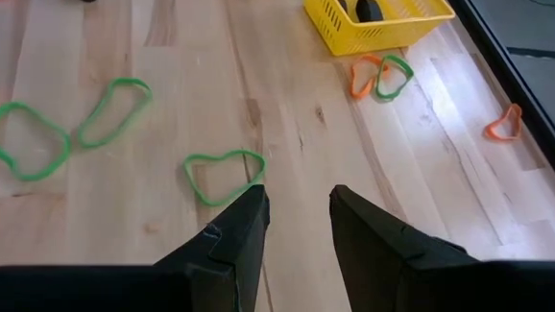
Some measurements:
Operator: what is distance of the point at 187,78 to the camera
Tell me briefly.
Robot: Close to 11.4 inches.
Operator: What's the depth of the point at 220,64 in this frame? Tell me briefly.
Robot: About 12.1 inches.
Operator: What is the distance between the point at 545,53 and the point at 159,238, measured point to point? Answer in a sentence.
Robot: I'd say 117.0 inches.
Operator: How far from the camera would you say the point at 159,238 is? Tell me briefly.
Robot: Roughly 8.8 inches.
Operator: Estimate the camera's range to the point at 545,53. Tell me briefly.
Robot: Somewhere near 88.1 inches.
